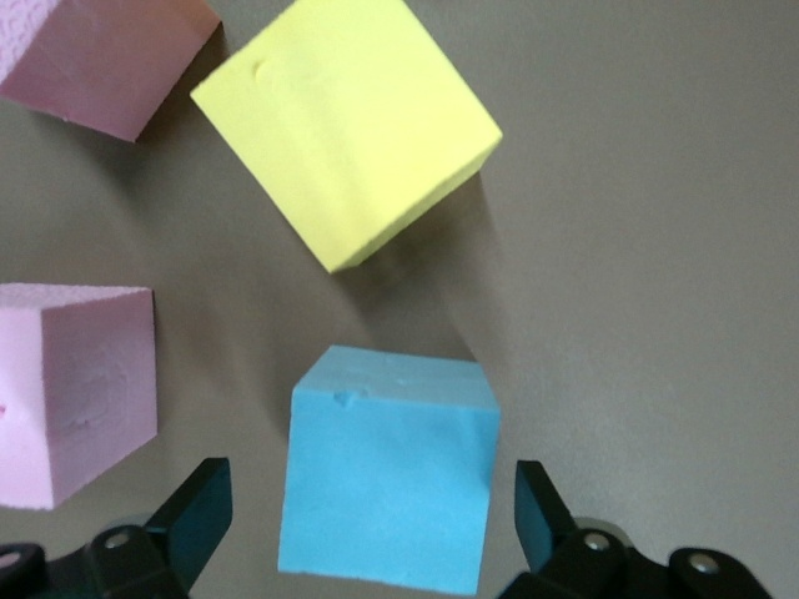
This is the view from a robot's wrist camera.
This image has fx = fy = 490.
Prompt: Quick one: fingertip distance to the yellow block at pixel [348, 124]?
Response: about 11.6 centimetres

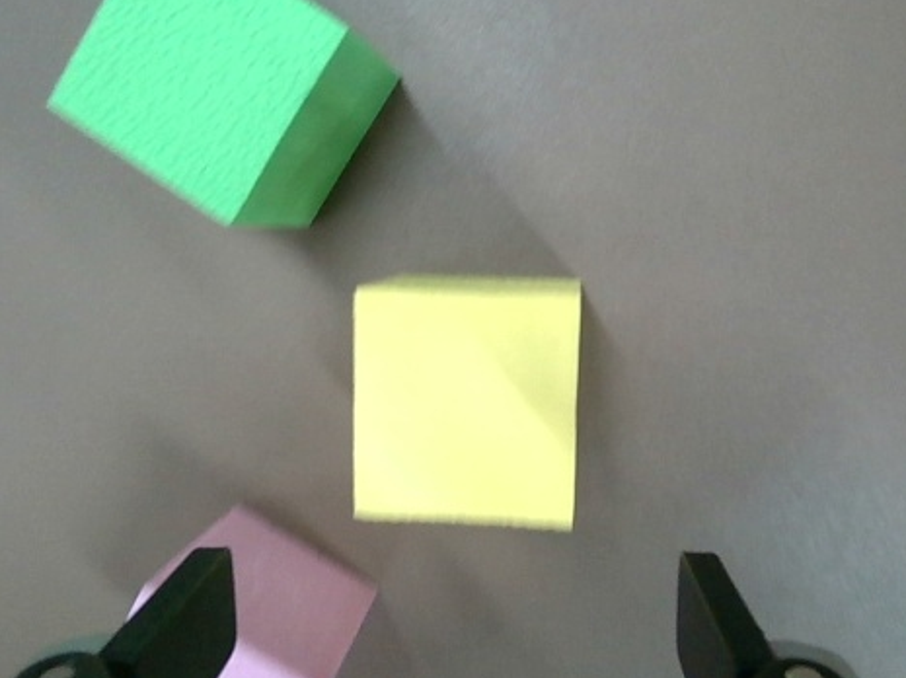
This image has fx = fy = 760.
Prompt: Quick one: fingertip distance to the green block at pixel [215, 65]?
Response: about 14.4 centimetres

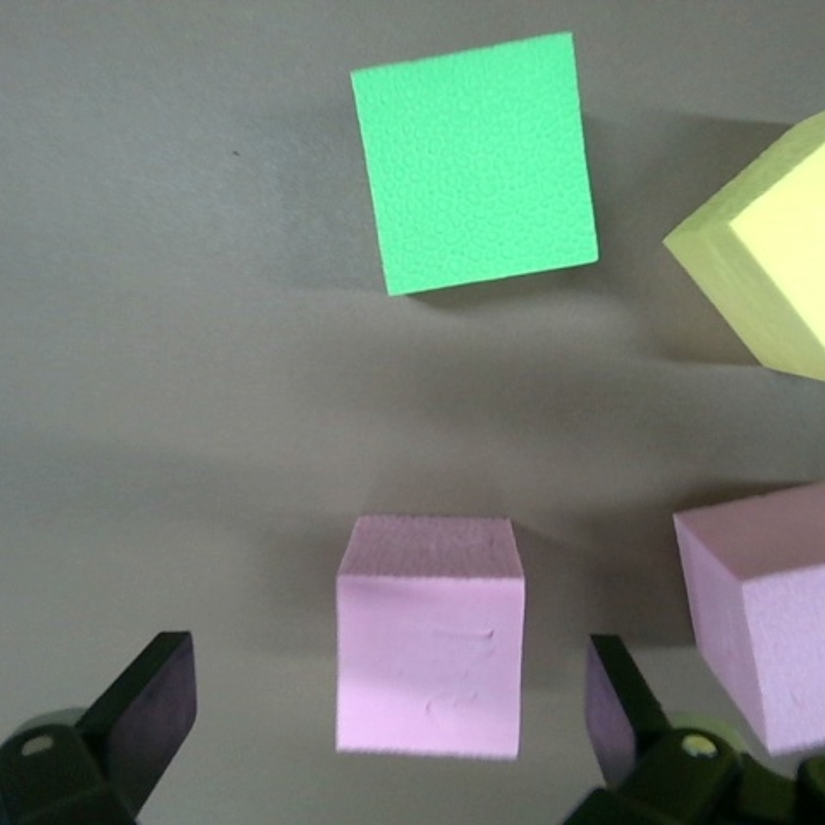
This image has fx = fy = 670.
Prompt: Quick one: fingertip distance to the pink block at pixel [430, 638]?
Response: about 4.7 centimetres

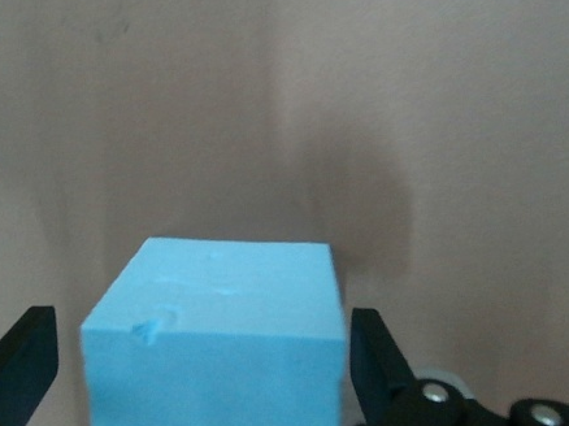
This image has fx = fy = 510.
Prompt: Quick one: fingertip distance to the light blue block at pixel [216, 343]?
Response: about 6.0 centimetres

